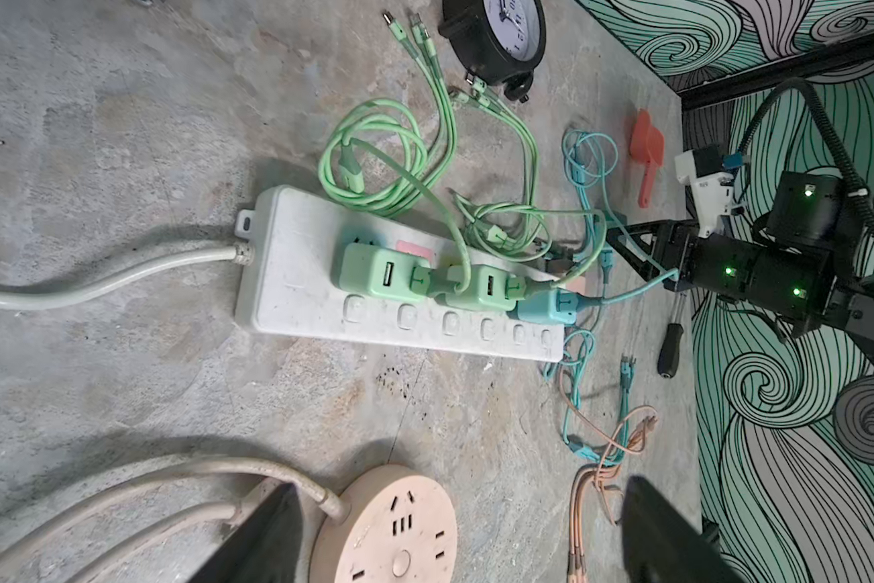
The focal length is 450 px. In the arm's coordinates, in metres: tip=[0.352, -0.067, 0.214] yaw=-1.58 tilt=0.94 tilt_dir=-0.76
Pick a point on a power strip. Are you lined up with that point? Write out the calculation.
Power strip: at (303, 275)
Going straight down, the gripper lands at: (191, 395)
Gap right in the image ≈ 0.044 m
Gap up in the image ≈ 0.061 m
Image right, in the arm's axes = (cos(yaw), sin(yaw)) = (cos(-1.58), sin(-1.58)) = (-0.009, -1.000)
Image up, in the arm's axes = (-sin(yaw), cos(yaw)) = (1.000, -0.009)
Move = gap right × image right + gap up × image up = 0.044 × (-0.009, -1.000) + 0.061 × (1.000, -0.009) = (0.061, -0.045) m
Target = tip + move = (0.352, -0.067) + (0.061, -0.045) = (0.413, -0.112) m
Length of the move = √(0.061² + (-0.045)²) = 0.076 m
Lined up (within 0.02 m)? 0.076 ≥ 0.02, so no
